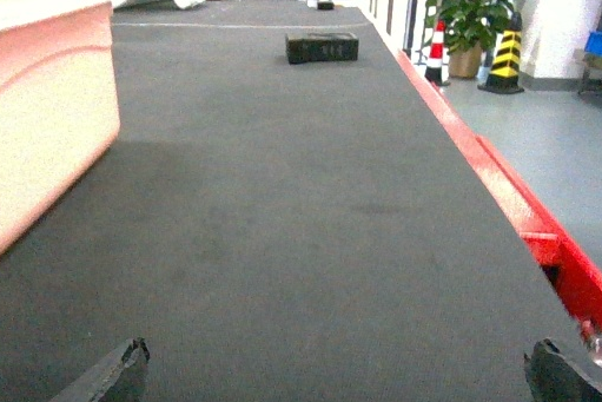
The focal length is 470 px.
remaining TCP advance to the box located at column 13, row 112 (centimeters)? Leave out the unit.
21.2

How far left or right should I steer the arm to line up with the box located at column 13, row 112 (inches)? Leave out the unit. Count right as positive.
-7.2

